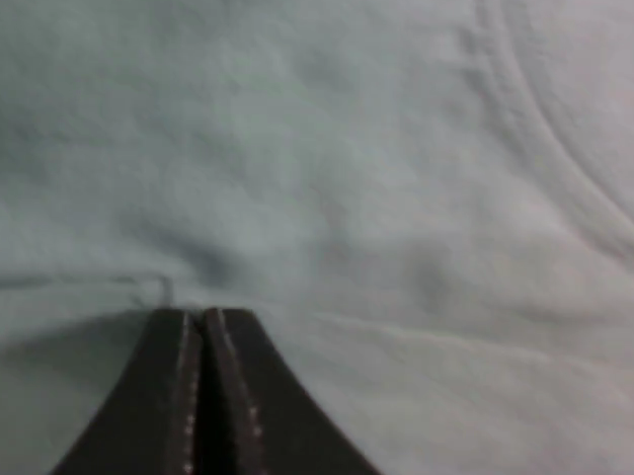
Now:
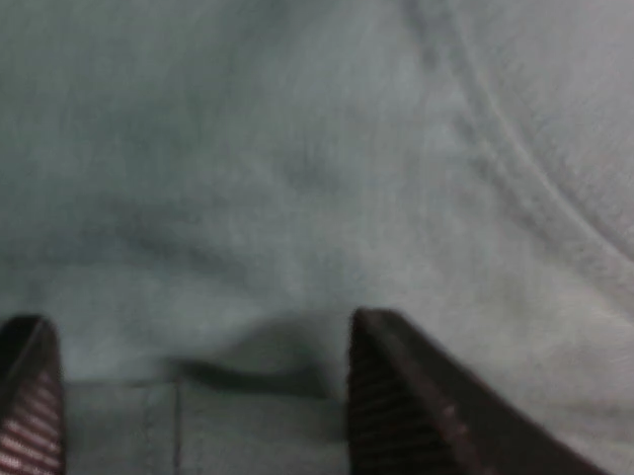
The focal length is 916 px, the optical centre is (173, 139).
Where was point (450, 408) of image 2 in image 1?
on the gripper
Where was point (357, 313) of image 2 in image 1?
on the gripper
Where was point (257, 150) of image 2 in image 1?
[275, 43]
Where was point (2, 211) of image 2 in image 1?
[18, 80]
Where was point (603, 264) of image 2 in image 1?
[565, 182]
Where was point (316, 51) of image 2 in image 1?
out of view
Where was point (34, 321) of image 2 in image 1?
on the gripper
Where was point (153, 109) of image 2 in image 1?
out of view
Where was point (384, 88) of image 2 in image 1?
out of view
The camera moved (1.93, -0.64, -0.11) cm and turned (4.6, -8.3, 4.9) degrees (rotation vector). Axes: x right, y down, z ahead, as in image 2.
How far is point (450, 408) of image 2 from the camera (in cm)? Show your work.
Match in image 1: it moves with the camera, so can't triangulate
Depth by eye ≈ 8.8 cm
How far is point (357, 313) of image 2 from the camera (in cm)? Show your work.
Match in image 1: it moves with the camera, so can't triangulate
Depth by eye ≈ 11.3 cm
